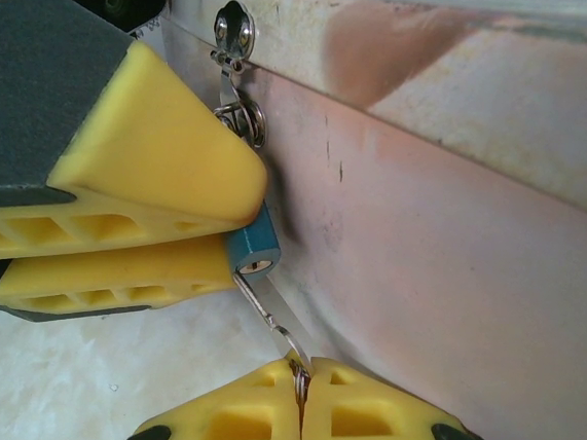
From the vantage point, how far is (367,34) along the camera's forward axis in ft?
0.204

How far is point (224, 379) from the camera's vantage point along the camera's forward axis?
193 millimetres

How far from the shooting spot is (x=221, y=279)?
0.103 m

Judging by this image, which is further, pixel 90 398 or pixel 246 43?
pixel 90 398

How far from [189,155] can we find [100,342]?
0.689ft

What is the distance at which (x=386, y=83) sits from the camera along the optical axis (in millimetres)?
61

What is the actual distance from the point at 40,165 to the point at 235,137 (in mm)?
37

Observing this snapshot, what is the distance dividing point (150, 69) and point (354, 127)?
39 millimetres

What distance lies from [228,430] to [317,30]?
0.242 feet

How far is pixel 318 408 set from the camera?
0.225 feet

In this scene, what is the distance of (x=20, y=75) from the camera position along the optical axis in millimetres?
69

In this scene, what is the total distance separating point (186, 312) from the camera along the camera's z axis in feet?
0.770

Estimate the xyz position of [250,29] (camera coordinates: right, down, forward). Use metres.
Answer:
(-0.010, -0.043, 0.092)

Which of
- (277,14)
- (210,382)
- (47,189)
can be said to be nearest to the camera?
(47,189)

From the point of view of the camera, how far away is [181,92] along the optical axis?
7.9 cm

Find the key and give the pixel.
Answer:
[272,320]

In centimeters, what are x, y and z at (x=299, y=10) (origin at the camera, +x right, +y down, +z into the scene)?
(0.1, -3.9, 7.6)

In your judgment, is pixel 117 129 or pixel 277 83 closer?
pixel 117 129
